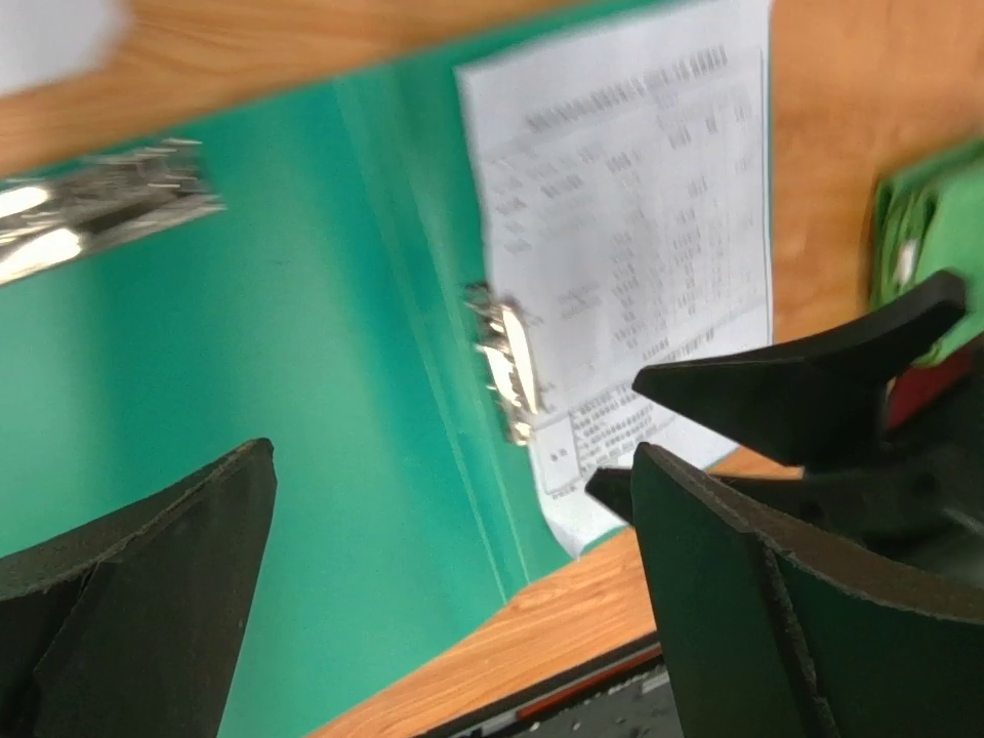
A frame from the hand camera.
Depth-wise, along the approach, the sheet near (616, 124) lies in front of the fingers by 10 in.
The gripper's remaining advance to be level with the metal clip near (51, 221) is 5 in.
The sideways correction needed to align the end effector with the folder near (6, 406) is 7 in to the left.
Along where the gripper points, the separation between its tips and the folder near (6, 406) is 3 in.
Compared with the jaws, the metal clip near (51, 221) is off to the left.
